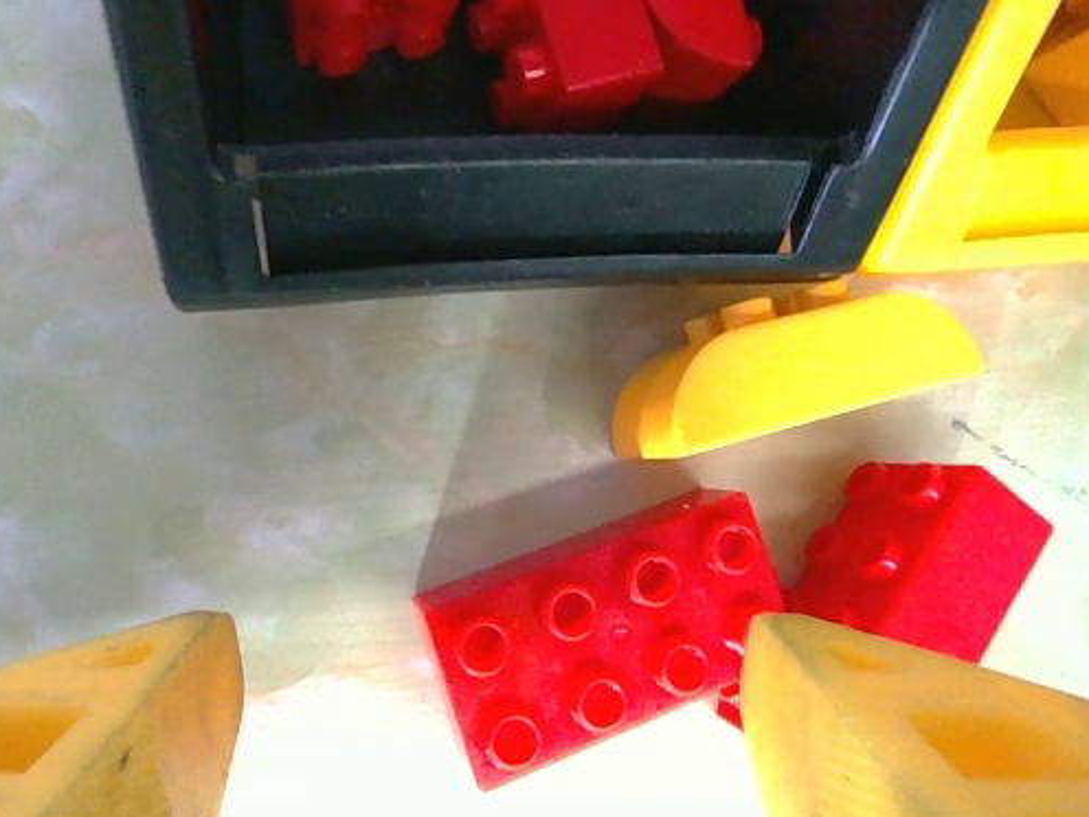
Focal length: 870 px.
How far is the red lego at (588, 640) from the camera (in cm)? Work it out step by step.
Physical size ≈ 6.2 cm
Opposite edges: (448, 694), (772, 570)
Apparent size = √((772 - 448)² + (694 - 570)²) = 347 px
Depth = focal length · physical size / apparent size = 870 · 6.2 / 347 = 15.5 cm
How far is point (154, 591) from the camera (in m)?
0.156
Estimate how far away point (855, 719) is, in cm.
6.7
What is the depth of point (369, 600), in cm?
16.3
